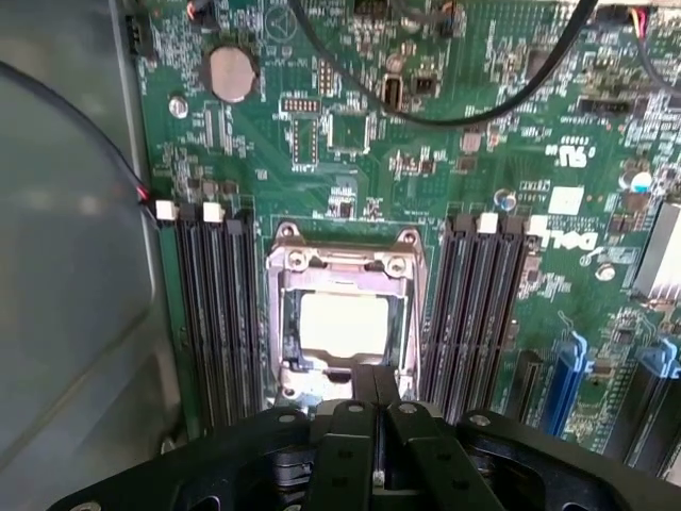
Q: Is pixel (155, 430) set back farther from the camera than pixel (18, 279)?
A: Yes
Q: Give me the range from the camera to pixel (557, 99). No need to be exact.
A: 0.17 m
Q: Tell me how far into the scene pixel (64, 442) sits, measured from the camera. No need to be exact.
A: 0.15 m
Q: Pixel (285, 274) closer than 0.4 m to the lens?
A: Yes
